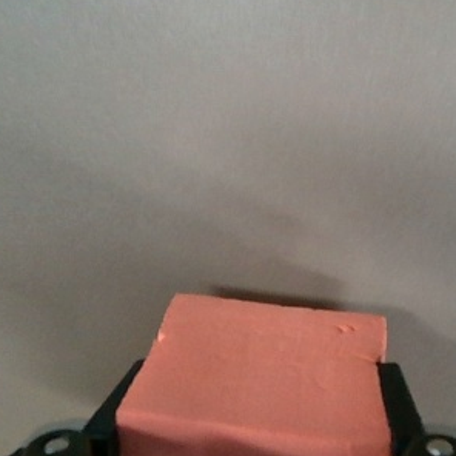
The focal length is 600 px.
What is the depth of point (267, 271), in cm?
19.3
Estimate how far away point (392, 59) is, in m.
0.174
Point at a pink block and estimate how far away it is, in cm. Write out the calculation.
Pixel: (253, 422)
Opposite edges: (117, 421), (385, 421)
Size in pixels = 385 − 117 = 268 px
Physical size ≈ 5.7 cm
Depth = focal length × physical size ÷ size in pixels = 600 × 5.7 ÷ 268 = 12.8 cm
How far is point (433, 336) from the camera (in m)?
0.195
